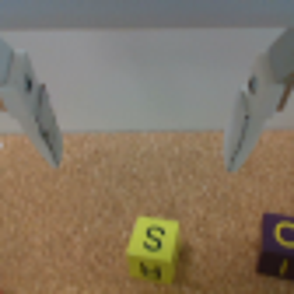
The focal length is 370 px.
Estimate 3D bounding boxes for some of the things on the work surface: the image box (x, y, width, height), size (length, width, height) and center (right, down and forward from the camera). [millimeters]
yellow letter cube: [126, 217, 52, 67], [36, 35, 35], [6, 82, 290] mm

